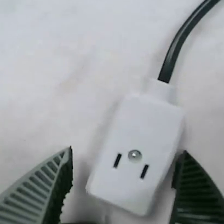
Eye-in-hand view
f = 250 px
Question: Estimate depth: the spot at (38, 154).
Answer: about 5.1 inches

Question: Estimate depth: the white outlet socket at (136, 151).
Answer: about 4.2 inches

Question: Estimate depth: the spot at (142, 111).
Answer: about 4.3 inches

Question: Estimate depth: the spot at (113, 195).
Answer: about 4.2 inches

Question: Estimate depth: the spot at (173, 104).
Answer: about 4.3 inches

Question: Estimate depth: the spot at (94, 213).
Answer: about 5.2 inches

